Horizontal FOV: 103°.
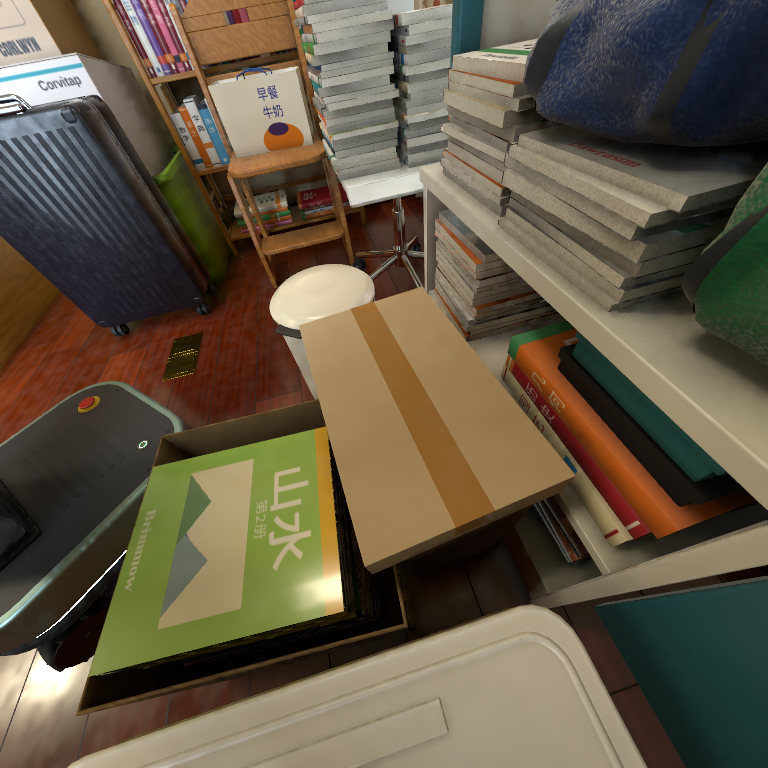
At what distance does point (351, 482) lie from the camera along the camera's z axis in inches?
13.75

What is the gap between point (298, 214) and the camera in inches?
66.92

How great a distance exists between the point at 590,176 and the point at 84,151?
1311 millimetres

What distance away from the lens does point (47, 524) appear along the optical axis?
548 millimetres

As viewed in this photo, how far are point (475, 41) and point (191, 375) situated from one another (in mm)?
1174

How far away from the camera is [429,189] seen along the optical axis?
1.678ft

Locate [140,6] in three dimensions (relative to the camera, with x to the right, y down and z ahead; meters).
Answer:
(-0.829, -1.285, 1.037)

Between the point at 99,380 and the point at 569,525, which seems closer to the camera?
the point at 569,525

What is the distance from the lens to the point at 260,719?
10.71 inches

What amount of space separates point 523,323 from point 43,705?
117.3cm

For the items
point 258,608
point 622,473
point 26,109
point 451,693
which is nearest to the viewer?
point 451,693

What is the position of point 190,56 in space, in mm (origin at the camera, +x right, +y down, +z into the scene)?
(-677, -1146, 1066)

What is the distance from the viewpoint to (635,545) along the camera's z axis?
0.347 meters

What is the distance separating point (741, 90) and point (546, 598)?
24.77 inches

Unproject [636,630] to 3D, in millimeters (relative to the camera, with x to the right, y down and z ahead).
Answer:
(260, 254, 314)

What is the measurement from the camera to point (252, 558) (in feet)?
1.239

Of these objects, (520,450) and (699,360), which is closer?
(699,360)

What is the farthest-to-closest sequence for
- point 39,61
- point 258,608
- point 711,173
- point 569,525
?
point 39,61 > point 569,525 > point 258,608 > point 711,173

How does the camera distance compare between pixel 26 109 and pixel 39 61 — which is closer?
pixel 26 109

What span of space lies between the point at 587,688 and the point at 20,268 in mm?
2424

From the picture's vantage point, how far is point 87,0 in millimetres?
1137

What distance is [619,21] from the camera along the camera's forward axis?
0.624 ft

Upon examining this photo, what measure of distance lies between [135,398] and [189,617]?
0.577 metres
